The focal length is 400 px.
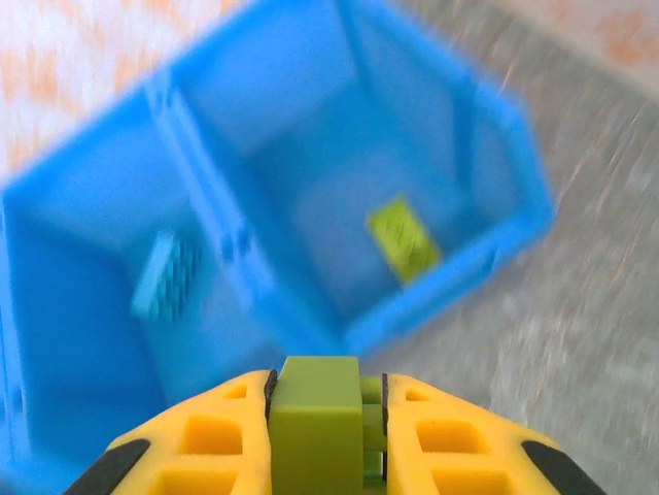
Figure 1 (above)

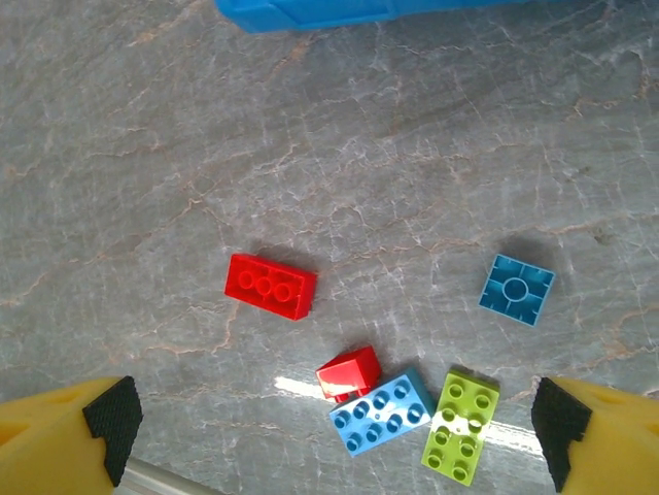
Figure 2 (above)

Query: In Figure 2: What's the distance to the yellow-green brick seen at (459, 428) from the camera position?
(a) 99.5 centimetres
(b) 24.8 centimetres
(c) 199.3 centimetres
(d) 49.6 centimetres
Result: (b)
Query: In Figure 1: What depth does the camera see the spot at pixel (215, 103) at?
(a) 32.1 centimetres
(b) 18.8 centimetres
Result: (a)
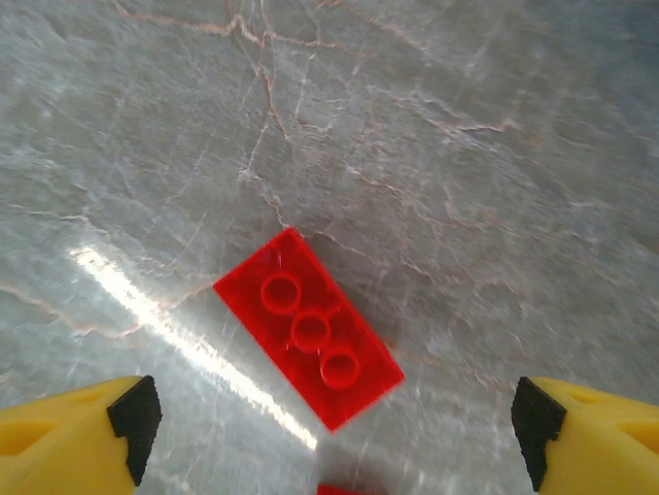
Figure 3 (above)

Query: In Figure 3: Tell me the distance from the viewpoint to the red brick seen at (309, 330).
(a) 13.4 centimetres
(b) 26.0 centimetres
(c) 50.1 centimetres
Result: (a)
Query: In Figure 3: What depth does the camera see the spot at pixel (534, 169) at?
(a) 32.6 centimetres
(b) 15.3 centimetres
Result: (b)
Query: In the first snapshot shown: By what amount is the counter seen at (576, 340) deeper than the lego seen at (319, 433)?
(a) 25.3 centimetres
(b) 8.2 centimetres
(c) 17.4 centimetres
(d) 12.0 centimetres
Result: (c)
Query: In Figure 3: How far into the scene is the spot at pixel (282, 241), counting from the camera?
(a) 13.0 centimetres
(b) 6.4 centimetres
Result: (a)
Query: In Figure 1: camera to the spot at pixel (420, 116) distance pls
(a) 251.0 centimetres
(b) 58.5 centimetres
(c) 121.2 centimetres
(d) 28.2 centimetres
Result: (d)
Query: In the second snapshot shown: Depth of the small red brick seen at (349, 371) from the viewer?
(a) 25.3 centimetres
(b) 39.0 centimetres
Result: (a)
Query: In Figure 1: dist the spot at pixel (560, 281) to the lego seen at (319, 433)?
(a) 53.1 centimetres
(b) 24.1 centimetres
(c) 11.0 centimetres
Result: (b)
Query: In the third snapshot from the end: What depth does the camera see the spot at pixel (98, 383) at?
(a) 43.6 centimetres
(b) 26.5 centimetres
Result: (b)
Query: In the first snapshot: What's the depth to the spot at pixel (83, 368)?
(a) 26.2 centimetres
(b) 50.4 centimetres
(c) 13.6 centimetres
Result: (a)
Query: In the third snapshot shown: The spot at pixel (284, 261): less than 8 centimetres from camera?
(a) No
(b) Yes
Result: (a)
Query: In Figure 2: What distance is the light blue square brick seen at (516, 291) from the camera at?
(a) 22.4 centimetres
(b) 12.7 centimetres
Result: (a)
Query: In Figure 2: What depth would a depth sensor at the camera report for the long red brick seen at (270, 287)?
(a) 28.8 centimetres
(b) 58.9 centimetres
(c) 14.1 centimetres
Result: (a)
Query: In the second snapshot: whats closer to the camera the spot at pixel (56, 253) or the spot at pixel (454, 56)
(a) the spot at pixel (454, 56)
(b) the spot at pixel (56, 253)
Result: (a)
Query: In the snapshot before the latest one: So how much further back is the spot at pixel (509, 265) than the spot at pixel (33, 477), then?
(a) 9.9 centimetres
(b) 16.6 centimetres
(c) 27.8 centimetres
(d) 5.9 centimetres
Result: (b)
